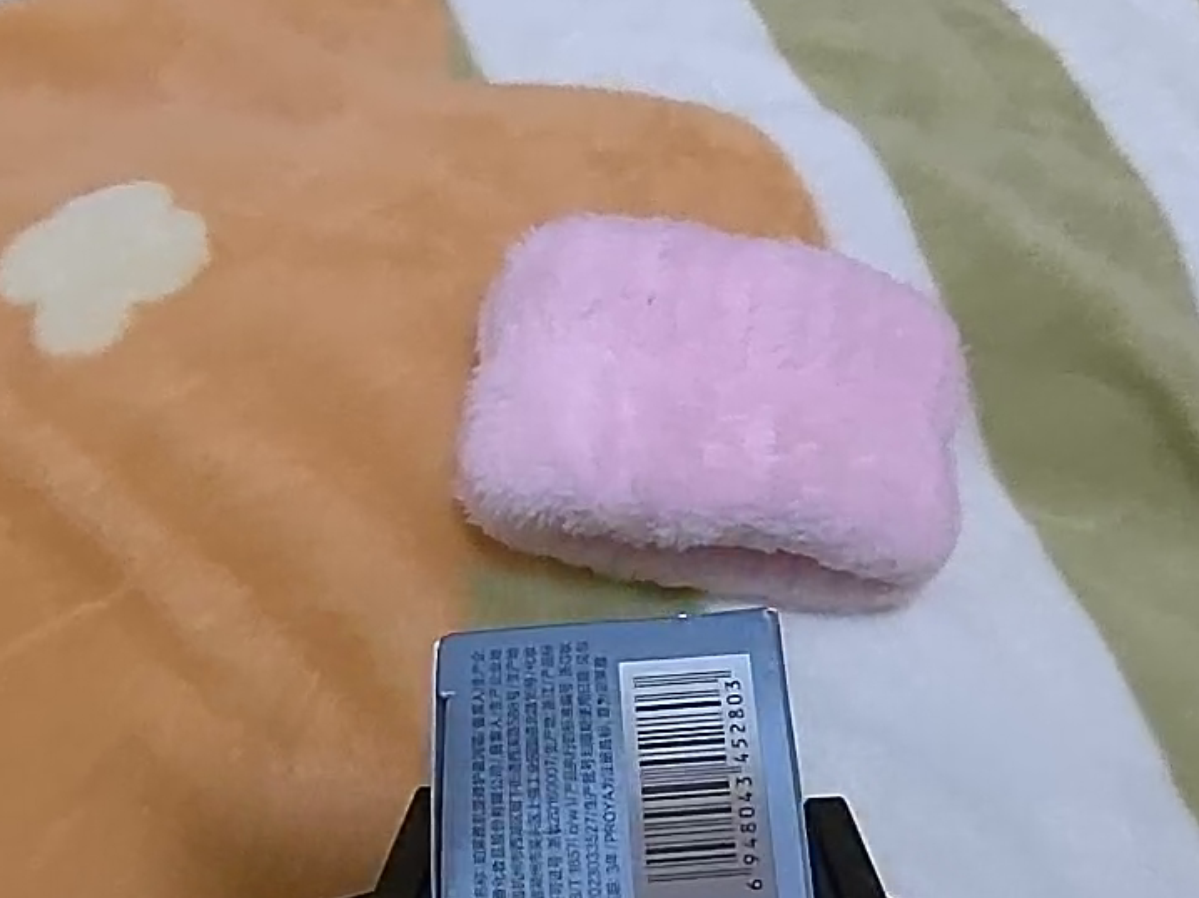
What's the distance to the blue box from the camera position?
Answer:
I'd estimate 100 millimetres.
How far apart, point to point, are the pink towel at x=692, y=404 and the blue box at x=617, y=766?
Answer:
Around 64 millimetres, point to point.
Compute the depth of the pink towel in camera coordinates.
Answer:
Close to 147 millimetres.
is the pink towel over 100 millimetres wide
Answer:
nope
